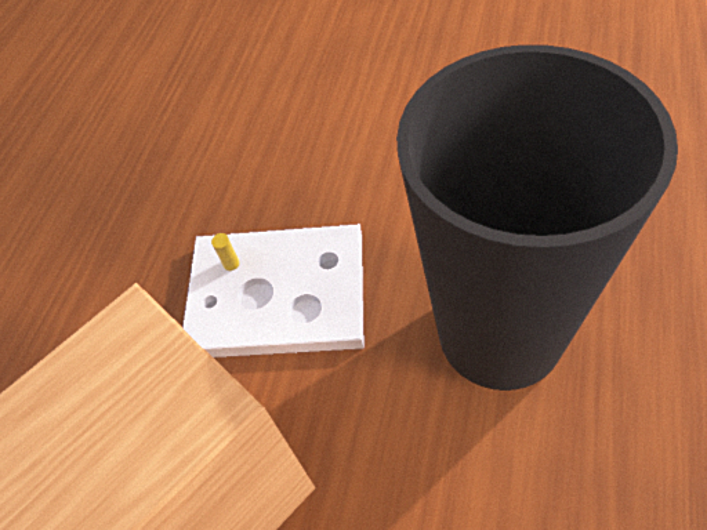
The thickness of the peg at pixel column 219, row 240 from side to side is 0.3 inches.
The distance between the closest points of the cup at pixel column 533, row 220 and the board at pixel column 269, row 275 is 1.1 inches.
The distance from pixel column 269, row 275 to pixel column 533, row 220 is 4.3 inches.
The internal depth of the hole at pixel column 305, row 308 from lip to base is 0.2 inches.
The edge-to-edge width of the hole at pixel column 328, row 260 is 0.3 inches.
